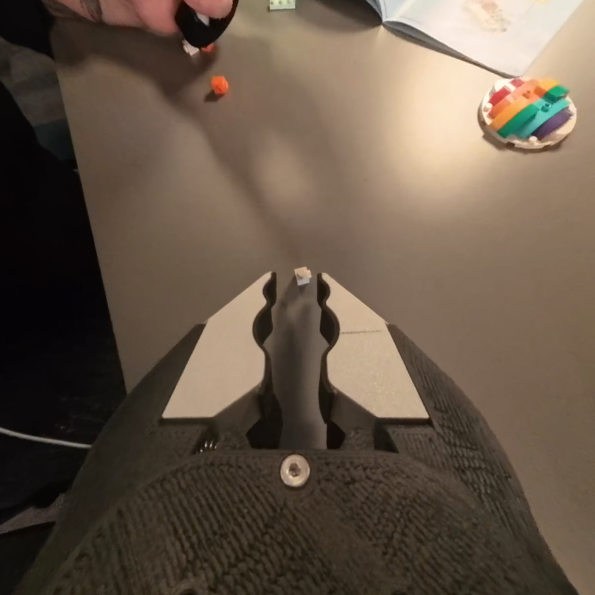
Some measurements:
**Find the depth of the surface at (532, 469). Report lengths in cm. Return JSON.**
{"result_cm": 13.0}

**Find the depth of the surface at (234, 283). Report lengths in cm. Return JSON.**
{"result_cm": 16.8}

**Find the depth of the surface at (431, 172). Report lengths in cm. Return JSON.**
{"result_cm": 18.0}

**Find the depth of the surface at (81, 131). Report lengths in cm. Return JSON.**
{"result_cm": 21.3}

